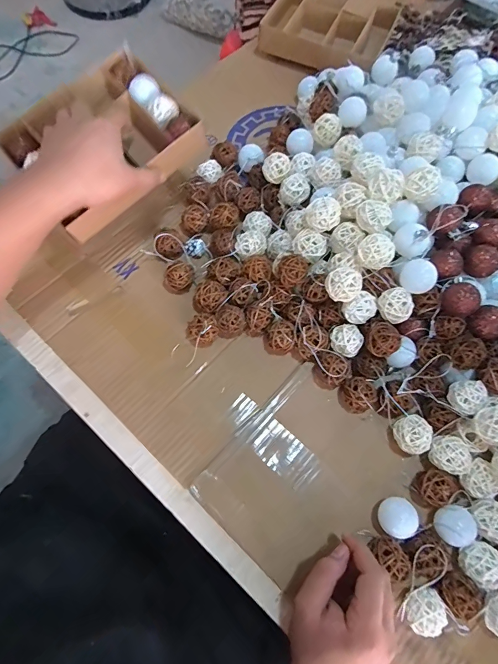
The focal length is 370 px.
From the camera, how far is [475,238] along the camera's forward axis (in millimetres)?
436

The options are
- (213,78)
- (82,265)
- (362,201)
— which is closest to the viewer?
(362,201)

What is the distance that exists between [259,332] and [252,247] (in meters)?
0.112

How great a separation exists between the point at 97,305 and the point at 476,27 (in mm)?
823

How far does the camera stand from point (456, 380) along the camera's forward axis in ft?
1.414

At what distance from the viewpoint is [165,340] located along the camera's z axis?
0.466 meters

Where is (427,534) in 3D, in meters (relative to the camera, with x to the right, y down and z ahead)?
(0.181, 0.206, 0.376)

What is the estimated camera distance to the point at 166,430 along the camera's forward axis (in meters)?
0.432

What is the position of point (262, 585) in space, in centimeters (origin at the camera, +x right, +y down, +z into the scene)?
(1.3, 26.3, 38.4)

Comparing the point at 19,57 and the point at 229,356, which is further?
the point at 19,57

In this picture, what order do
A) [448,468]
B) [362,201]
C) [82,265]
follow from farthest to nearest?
[82,265], [362,201], [448,468]

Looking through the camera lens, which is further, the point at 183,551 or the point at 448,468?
the point at 183,551

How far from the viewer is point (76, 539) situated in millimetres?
441

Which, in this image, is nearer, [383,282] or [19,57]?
[383,282]

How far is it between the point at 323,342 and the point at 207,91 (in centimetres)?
55.9

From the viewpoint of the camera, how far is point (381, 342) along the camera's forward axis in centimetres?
41.3

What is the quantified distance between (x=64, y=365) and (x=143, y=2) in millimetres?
2139

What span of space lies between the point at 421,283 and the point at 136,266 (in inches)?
14.15

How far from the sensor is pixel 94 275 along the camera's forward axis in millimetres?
496

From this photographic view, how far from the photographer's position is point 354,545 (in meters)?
0.345

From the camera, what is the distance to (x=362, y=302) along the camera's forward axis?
43.0cm

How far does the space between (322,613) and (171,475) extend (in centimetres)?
19.7

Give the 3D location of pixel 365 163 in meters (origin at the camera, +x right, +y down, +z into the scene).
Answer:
(0.141, -0.204, 0.447)
